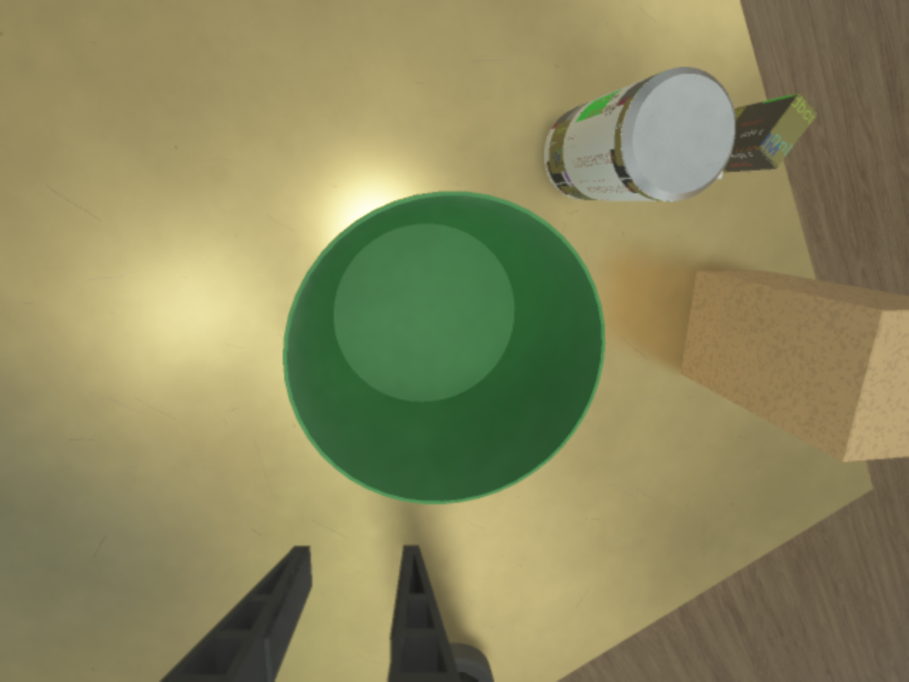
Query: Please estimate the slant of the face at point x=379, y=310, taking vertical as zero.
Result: 90°.
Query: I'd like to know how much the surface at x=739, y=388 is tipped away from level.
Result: 90°.
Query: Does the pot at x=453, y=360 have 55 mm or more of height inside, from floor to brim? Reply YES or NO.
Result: YES.
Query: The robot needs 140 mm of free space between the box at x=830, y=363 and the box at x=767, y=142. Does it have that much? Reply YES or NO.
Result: NO.
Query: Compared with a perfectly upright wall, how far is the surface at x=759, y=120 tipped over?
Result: 0°.
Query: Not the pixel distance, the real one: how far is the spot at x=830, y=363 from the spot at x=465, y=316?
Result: 236 mm.
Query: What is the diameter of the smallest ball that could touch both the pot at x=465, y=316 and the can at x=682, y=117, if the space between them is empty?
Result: 45 mm.
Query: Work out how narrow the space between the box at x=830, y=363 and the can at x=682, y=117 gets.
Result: 106 mm.
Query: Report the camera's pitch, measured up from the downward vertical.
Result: 19°.
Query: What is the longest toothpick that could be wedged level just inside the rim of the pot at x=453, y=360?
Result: 178 mm.
